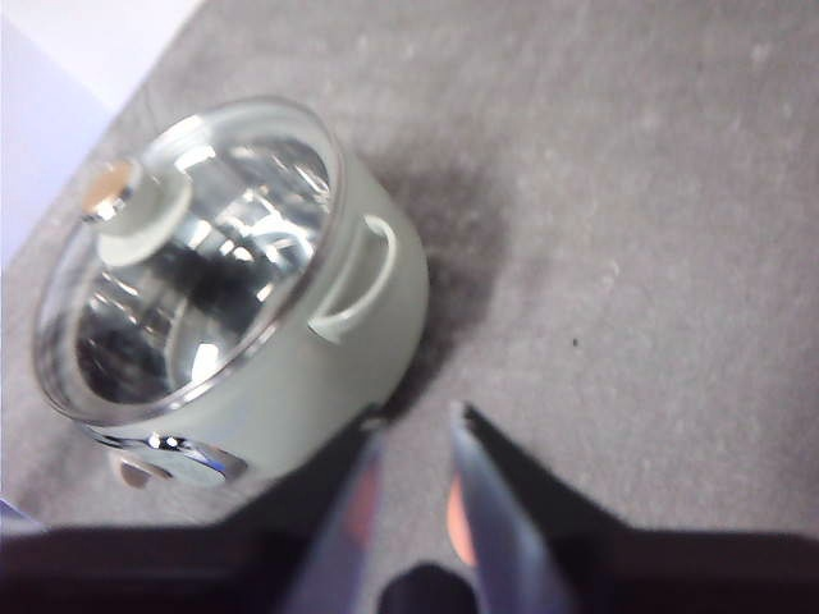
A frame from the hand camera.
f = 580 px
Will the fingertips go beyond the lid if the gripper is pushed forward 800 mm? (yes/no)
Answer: yes
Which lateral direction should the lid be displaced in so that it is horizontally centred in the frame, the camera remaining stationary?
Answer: right
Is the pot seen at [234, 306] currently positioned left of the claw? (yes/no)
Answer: yes
